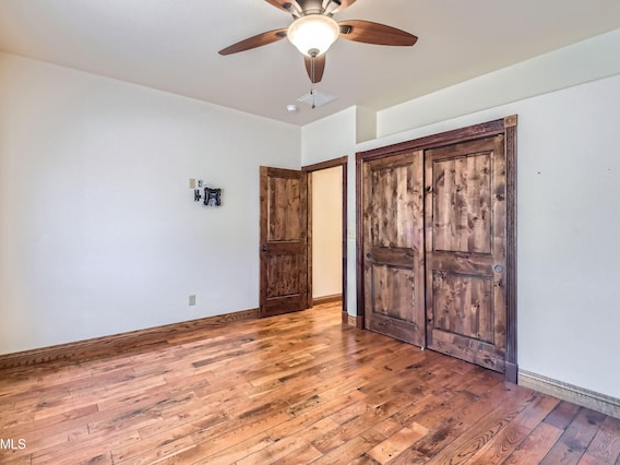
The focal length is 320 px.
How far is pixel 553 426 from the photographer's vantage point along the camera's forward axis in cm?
213

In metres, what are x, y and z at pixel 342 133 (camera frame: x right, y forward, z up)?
(0.42, 4.31, 1.33)

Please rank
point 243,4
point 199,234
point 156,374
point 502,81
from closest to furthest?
point 243,4 < point 156,374 < point 502,81 < point 199,234

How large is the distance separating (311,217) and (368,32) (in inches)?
124

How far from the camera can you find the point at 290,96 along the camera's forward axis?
3.77 meters

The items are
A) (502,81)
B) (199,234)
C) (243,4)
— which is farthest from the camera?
(199,234)

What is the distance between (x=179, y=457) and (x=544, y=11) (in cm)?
376

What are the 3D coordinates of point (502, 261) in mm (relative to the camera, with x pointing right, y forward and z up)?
(1661, 2832, -250)

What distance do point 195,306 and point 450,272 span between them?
2959 millimetres

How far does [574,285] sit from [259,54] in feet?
10.3

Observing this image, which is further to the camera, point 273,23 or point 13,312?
point 13,312

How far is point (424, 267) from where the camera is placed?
342 centimetres

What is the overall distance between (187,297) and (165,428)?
2008 mm

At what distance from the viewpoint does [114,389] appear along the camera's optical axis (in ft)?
8.18

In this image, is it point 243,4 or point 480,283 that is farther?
point 480,283

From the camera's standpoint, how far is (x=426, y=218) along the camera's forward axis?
11.2 feet

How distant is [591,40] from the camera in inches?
108

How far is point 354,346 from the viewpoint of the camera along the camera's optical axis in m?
3.45

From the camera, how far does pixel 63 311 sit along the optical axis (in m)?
3.07

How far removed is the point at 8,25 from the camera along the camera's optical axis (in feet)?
7.86

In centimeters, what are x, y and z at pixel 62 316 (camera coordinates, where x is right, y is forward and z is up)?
(-245, 306, -83)

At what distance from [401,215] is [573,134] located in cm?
160
